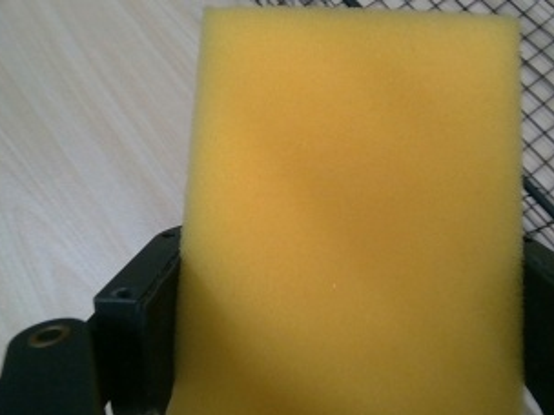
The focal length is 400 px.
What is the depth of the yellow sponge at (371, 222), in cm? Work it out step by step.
True size ≈ 6.5 cm
Edges: (184, 222), (520, 222)
Size in the image = 520 - 184 = 336 px
Distance = focal length · true size / size in the image = 400 · 6.5 / 336 = 7.7 cm
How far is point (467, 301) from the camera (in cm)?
7.4
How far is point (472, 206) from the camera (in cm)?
7.5
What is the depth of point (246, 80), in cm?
7.6
